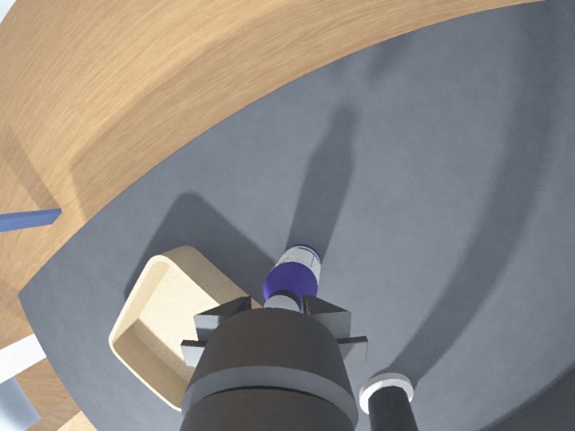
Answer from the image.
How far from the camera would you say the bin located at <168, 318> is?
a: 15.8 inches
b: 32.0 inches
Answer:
a
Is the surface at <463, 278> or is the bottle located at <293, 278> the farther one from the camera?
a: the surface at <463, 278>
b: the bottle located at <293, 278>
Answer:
a
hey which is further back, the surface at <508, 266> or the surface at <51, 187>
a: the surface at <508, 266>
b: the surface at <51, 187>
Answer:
b
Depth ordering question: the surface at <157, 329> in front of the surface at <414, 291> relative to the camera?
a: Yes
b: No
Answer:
b
